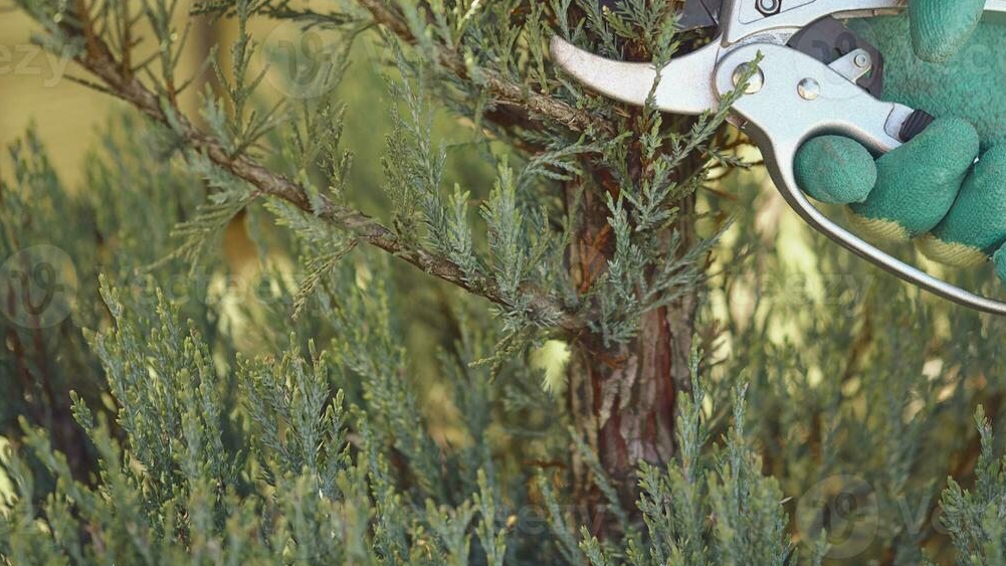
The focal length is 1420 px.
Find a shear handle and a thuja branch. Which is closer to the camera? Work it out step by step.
Shear handle: at (874, 124), depth: about 47.4 cm
Thuja branch: at (299, 196), depth: about 41.8 cm
Comparison: 41.8 < 47.4
Closer to the camera: thuja branch
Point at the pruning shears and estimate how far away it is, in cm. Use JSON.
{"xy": [843, 80], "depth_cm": 46.4}
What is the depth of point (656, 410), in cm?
52.5
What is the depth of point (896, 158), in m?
0.466
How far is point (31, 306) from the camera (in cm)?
60.9
